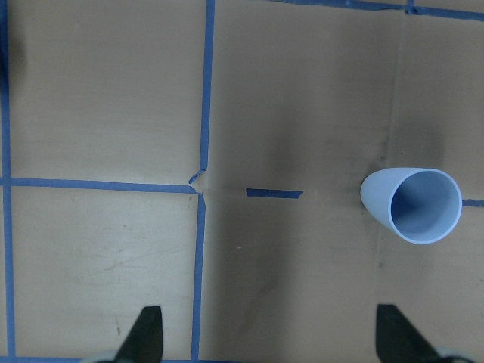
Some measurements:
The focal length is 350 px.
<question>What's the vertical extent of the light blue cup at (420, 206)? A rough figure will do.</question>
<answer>10 centimeters</answer>
